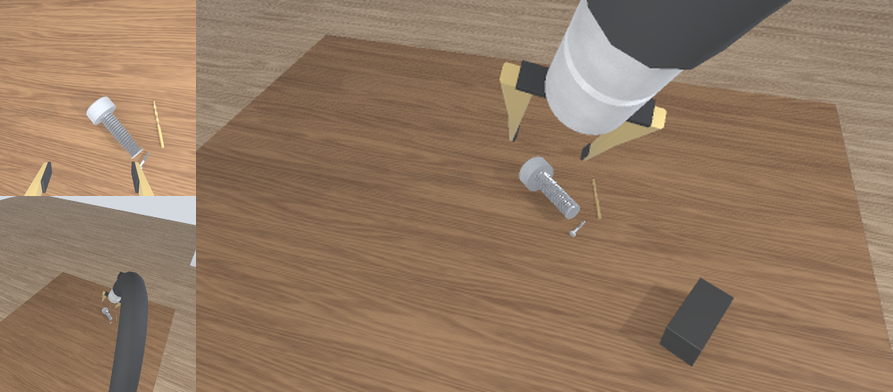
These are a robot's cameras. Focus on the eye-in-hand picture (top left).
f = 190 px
- Find the distance between the point at x=156, y=50 and the bolt at x=112, y=124.
[A] 6 centimetres
[B] 12 centimetres
- B
- Find the distance between the point at x=71, y=28 and the point at x=88, y=152.
[A] 89 centimetres
[B] 20 centimetres
[C] 42 centimetres
- B
- Find the distance between the point at x=82, y=20 and the point at x=7, y=96.
[A] 18 centimetres
[B] 29 centimetres
- A
- Find the distance between the point at x=8, y=1 and the point at x=108, y=113.
[A] 53 centimetres
[B] 17 centimetres
[C] 30 centimetres
[D] 10 centimetres
- C
- Depth comparison between the bolt at x=112, y=124 and the point at x=7, y=96: which is farther?
[A] the point at x=7, y=96
[B] the bolt at x=112, y=124
- A
